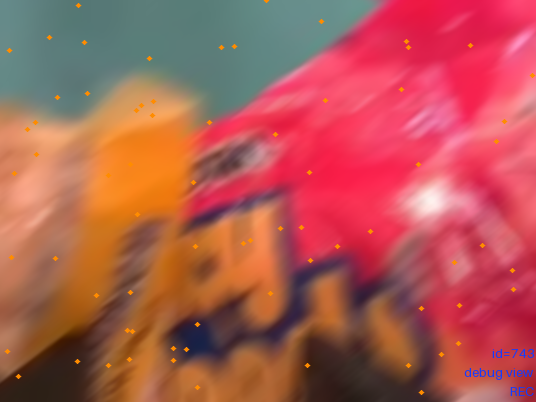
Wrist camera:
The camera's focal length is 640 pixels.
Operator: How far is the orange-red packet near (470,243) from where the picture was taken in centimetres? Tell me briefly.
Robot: It's roughly 10.8cm from the lens.
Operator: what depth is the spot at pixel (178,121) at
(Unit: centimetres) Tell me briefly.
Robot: I'd say 11.3cm.
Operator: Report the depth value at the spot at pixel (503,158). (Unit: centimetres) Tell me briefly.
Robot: Close to 11.1cm.
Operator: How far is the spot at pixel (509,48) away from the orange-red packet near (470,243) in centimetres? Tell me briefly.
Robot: About 3.4cm, straight-line.
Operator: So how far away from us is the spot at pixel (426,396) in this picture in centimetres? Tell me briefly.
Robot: Roughly 8.3cm.
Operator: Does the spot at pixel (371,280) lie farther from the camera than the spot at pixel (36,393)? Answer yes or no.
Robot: yes
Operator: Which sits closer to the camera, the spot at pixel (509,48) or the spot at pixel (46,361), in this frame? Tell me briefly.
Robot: The spot at pixel (46,361) is closer to the camera.
